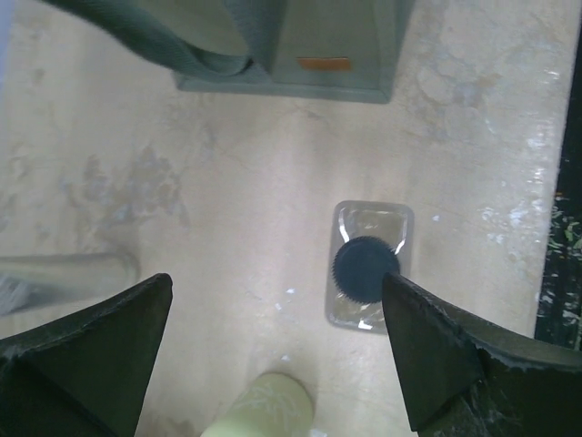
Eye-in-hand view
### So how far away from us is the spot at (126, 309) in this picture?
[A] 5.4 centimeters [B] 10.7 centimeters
[B] 10.7 centimeters

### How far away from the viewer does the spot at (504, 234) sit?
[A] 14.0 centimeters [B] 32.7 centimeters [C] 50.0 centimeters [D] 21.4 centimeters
[B] 32.7 centimeters

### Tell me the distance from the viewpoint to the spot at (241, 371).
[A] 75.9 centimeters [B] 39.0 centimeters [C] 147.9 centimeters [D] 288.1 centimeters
[B] 39.0 centimeters

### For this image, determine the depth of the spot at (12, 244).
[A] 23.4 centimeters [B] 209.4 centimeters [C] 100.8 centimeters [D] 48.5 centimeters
[D] 48.5 centimeters

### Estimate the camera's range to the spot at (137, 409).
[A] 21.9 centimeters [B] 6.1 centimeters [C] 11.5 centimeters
[C] 11.5 centimeters

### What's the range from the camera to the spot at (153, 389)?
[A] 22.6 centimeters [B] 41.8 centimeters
[B] 41.8 centimeters

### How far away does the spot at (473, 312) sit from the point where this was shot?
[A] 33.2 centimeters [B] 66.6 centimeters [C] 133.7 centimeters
[A] 33.2 centimeters

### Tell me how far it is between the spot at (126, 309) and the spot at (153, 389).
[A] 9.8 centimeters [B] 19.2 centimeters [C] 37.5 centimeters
[C] 37.5 centimeters

